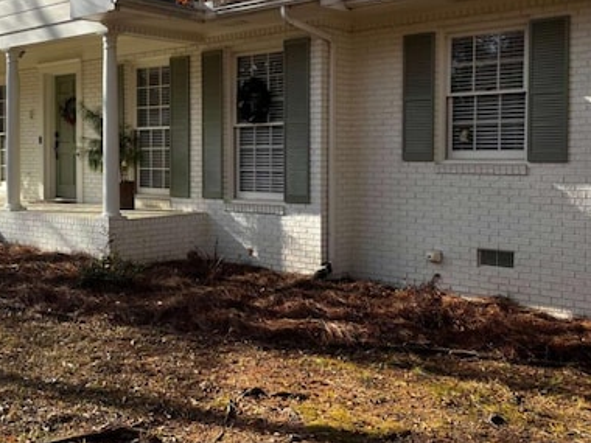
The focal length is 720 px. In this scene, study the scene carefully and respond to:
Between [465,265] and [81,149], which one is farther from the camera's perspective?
[81,149]

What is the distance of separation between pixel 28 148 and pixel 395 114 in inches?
293

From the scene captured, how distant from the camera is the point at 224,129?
30.9 feet

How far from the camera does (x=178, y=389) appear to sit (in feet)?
16.3

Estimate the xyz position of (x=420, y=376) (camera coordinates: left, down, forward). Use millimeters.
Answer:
(-920, 1149, 5546)

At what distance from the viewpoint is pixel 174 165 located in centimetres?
1002

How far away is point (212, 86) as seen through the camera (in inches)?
373

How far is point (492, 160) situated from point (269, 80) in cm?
300

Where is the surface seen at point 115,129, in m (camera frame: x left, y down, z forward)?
(2.26, -1.15, 8.85)

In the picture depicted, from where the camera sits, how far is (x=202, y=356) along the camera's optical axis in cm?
579

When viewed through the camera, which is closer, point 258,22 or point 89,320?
point 89,320

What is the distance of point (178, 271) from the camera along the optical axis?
882cm

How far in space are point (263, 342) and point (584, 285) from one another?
3182mm

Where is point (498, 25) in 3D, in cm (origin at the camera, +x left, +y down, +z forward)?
(-209, -203, 752)

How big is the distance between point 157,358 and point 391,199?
382cm

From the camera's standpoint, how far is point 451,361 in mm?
5977

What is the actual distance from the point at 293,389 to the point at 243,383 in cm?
36

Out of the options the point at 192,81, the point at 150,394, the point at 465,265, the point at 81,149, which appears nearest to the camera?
the point at 150,394

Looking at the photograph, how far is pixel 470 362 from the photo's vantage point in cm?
595

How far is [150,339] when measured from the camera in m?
6.17

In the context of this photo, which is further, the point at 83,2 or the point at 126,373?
the point at 83,2

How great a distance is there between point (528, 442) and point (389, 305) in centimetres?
313

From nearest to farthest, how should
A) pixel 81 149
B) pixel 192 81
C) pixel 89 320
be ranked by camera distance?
pixel 89 320, pixel 192 81, pixel 81 149
